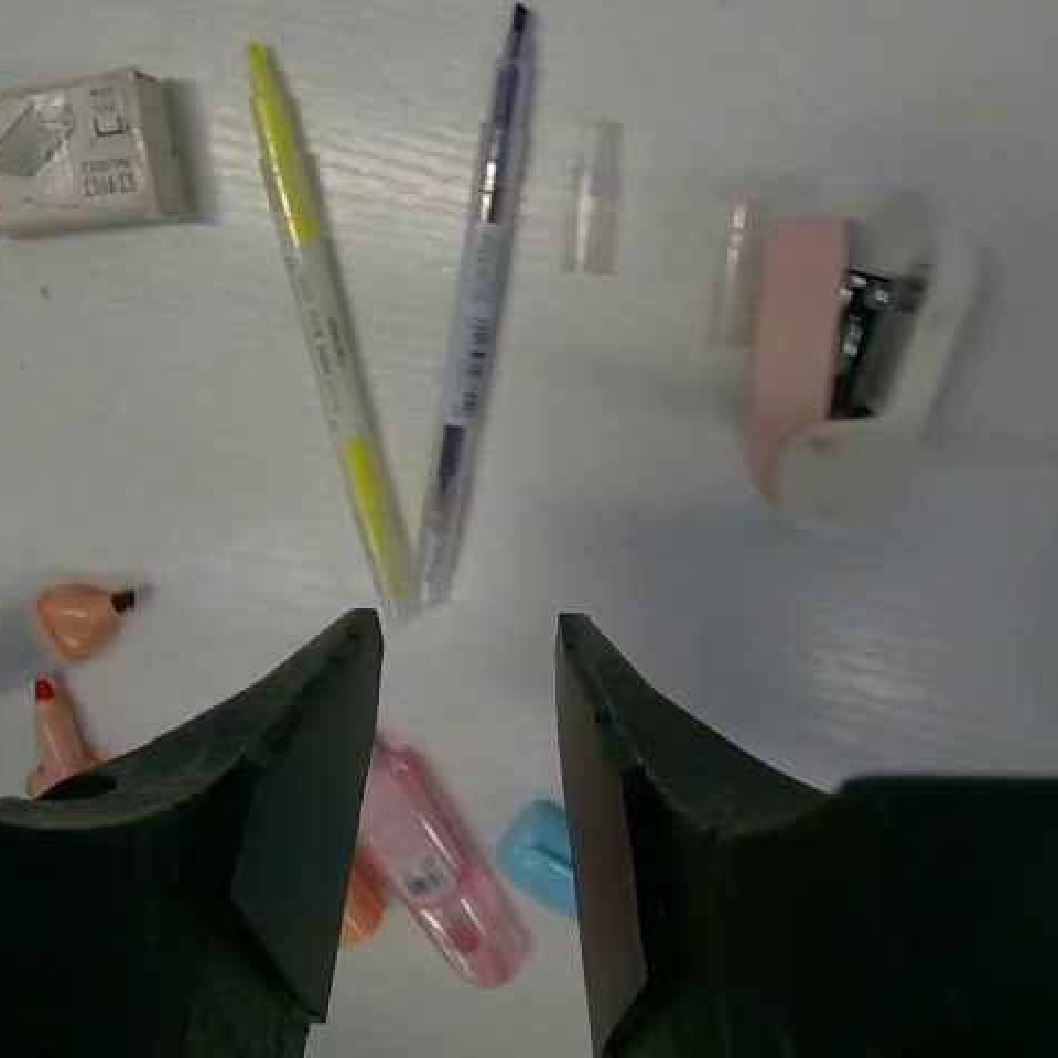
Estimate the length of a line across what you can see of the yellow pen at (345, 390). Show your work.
Actual size ≈ 14.4 cm
Endpoints: (253, 45), (405, 614)
Apparent size = √((405 - 253)² + (614 - 45)²) = 589 px
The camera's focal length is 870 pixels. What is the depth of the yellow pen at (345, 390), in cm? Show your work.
Distance from the camera = focal length × actual size / apparent size = 870 × 14.4 / 589 = 21.3 cm
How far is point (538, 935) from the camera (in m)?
0.269
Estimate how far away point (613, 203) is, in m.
0.198
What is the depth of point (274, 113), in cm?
19.9
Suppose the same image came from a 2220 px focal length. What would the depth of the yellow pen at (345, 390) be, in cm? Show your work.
Distance from the camera = focal length × actual size / apparent size = 2220 × 14.4 / 589 = 54.3 cm
